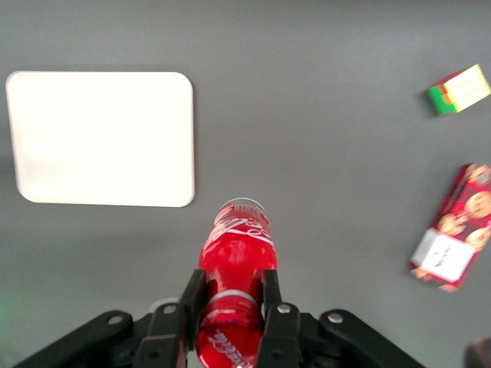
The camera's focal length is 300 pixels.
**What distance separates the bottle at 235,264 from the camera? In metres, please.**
0.16 m.

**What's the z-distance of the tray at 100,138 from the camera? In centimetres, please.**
60 cm.

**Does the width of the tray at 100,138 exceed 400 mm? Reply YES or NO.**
NO.

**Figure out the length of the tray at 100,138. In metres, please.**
0.39 m.

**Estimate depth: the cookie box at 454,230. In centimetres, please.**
56 cm.

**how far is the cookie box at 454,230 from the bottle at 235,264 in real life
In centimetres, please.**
56 cm.

